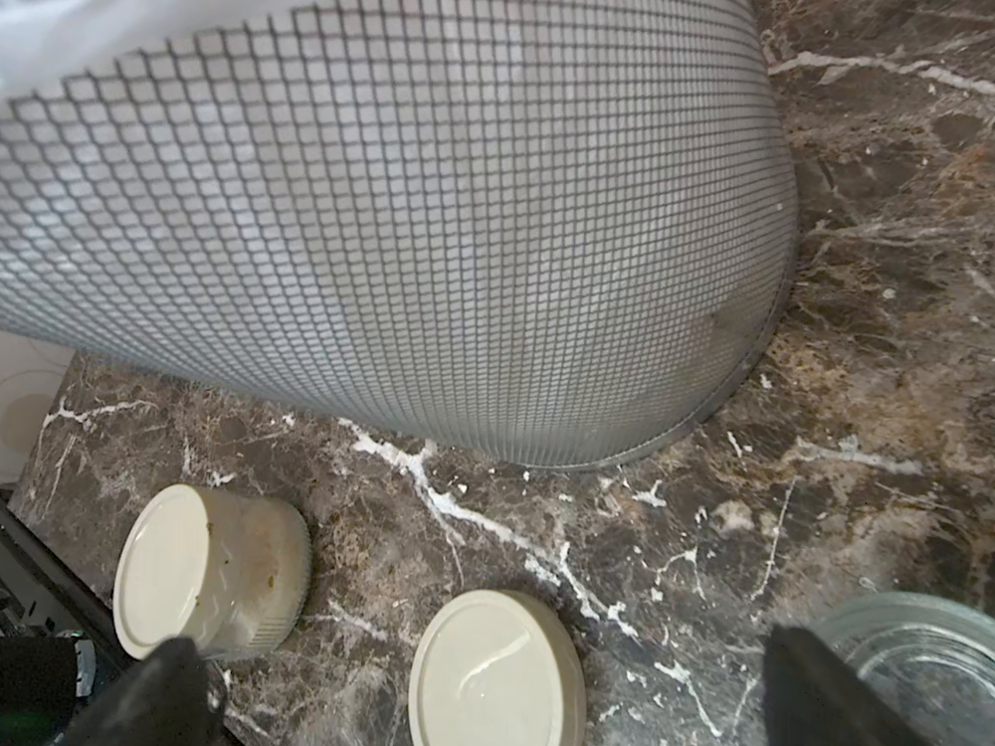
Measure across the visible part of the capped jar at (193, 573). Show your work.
True size: about 10.3 cm
Opposite edges: (117, 568), (311, 582)
Size in pixels = sqrt((311 - 117)^2 + (582 - 568)^2) = 195 px
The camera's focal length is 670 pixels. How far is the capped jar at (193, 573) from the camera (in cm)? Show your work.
Distance = focal length * true size / size in pixels = 670 * 10.3 / 195 = 35.4 cm
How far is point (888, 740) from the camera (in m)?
0.071
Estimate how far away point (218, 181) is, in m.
0.112
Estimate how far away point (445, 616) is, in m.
0.303
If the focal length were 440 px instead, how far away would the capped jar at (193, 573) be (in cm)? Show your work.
Distance = focal length * true size / size in pixels = 440 * 10.3 / 195 = 23.2 cm
